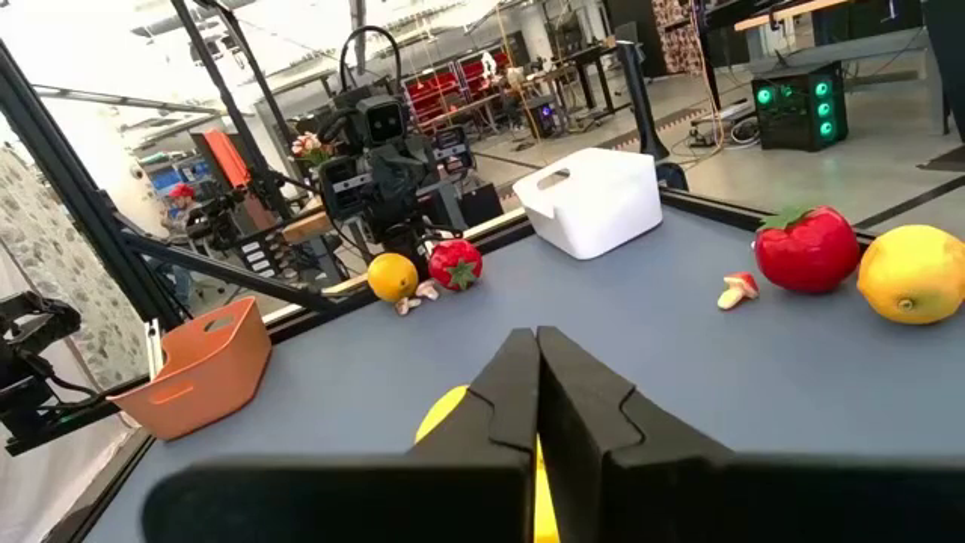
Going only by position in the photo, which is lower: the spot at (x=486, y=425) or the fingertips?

In the photo, the spot at (x=486, y=425) appears lower than the fingertips.

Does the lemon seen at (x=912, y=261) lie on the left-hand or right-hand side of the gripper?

The answer is right.

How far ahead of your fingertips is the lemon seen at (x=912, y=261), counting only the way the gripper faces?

Approx. 7.3 inches.

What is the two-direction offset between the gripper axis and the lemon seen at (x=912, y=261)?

You'd move 10.0 inches right and 1.8 inches down.

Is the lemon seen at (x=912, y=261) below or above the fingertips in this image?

In the image, the lemon seen at (x=912, y=261) is above the fingertips.

